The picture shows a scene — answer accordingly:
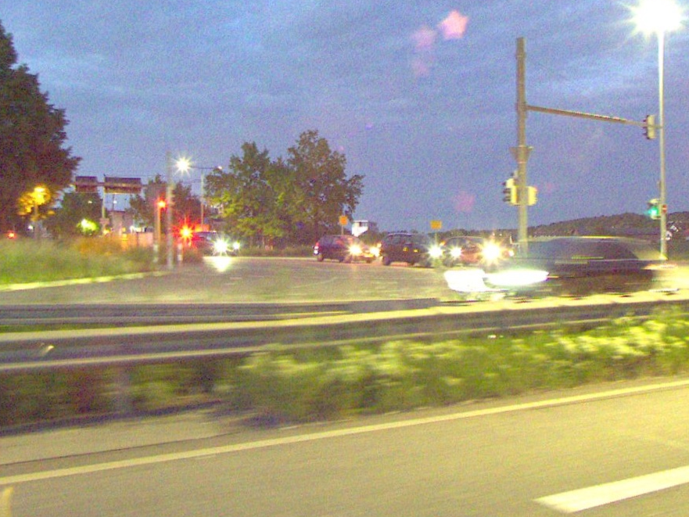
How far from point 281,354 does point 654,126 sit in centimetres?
2972

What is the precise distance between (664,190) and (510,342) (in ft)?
105

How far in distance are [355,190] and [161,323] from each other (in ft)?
220

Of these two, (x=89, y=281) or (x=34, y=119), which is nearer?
(x=89, y=281)

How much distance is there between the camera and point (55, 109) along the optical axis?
45.4 metres

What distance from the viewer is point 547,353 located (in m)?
8.55

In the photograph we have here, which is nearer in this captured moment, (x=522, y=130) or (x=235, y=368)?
(x=235, y=368)

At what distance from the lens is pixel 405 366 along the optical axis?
23.7 feet

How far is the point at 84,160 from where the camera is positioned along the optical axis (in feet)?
139

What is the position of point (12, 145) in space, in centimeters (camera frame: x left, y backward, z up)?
(1791, -3980, 583)

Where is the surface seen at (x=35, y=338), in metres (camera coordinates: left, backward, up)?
(2.31, -5.55, -0.57)

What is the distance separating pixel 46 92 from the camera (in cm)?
4122

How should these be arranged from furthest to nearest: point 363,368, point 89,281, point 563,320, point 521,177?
point 521,177 > point 89,281 > point 563,320 > point 363,368

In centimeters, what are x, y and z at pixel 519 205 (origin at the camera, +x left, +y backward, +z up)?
(-600, -2758, 180)

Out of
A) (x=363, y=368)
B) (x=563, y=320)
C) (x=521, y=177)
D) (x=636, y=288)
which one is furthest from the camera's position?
(x=521, y=177)

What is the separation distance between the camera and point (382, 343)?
737 cm

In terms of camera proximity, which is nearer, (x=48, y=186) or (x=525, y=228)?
(x=525, y=228)

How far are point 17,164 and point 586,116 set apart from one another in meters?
29.1

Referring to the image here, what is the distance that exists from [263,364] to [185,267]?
22787 mm

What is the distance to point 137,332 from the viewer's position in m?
6.07

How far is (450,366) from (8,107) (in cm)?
4026

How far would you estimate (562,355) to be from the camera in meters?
8.54

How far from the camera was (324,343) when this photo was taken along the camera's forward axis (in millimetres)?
6819
